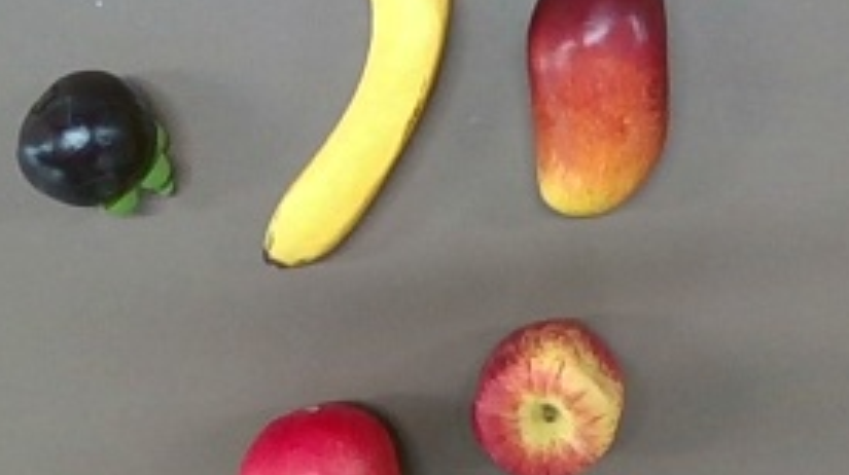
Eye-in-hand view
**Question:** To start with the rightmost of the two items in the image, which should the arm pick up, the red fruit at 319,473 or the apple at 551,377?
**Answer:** the apple

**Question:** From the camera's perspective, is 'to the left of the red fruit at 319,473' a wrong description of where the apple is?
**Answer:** yes

